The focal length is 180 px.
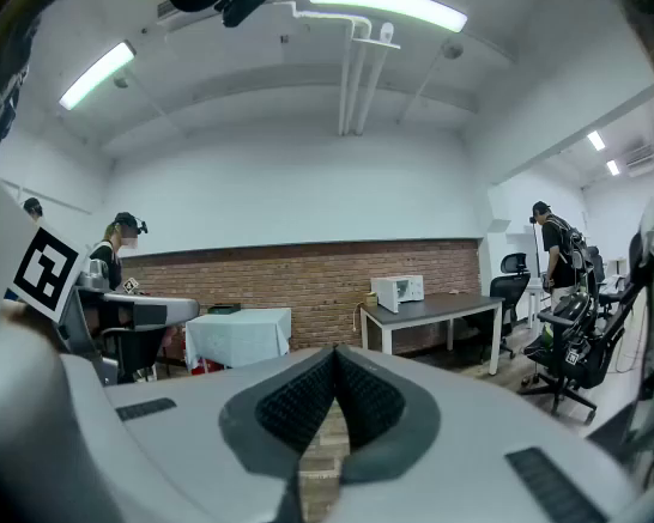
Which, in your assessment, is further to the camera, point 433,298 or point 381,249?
point 381,249

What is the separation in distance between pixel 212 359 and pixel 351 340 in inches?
51.67

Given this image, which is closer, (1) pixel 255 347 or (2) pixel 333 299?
(1) pixel 255 347

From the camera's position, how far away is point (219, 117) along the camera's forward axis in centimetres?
166.9

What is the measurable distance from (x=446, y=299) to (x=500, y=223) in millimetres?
1408

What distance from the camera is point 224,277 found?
1816 mm

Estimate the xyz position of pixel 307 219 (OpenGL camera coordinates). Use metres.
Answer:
(-0.200, 0.418, -1.770)

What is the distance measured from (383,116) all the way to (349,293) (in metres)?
2.26

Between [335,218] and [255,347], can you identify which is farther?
[335,218]

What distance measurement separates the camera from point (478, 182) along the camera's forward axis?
1816 millimetres

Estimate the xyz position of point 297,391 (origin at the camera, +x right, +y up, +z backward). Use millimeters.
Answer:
(-14, -60, -73)

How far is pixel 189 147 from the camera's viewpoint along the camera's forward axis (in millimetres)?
1782

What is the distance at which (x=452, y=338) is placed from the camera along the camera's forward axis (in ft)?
5.89

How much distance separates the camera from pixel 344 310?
1.85 meters

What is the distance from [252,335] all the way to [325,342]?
2.771 ft

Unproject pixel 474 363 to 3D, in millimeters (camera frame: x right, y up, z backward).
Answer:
(1521, -1088, -1401)

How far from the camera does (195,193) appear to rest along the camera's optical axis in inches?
68.60

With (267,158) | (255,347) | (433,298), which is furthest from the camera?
(267,158)

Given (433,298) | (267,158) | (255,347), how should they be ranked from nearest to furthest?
(255,347) < (433,298) < (267,158)

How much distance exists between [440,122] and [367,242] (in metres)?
2.09

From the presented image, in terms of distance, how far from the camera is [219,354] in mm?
1211

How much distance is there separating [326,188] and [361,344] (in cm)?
169.4

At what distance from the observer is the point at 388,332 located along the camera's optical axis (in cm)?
112.0
